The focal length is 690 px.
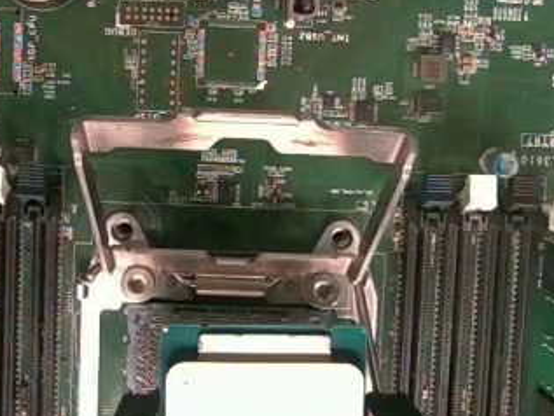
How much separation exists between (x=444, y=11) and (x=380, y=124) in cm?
3.4

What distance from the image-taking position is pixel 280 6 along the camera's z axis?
174mm

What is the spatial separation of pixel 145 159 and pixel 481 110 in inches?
3.46

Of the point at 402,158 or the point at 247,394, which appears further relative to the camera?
the point at 402,158

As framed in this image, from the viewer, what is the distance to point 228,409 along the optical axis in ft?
0.470

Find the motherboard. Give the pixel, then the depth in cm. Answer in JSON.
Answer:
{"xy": [504, 42], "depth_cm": 18.1}

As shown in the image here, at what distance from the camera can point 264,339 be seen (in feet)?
0.485

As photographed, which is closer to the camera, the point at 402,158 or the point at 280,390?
the point at 280,390

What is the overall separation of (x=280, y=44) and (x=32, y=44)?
0.209 feet

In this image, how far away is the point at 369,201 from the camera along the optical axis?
0.182 m

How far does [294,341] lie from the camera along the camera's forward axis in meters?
0.149

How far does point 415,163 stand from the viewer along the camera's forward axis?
0.604ft

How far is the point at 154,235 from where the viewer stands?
17.8 centimetres

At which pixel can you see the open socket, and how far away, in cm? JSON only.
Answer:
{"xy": [144, 350], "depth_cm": 17.5}

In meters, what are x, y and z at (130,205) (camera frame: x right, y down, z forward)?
(-0.038, -0.001, 0.177)

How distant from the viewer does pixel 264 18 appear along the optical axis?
175mm

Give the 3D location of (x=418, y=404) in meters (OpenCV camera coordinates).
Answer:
(0.036, 0.051, 0.186)

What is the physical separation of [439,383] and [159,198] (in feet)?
0.286
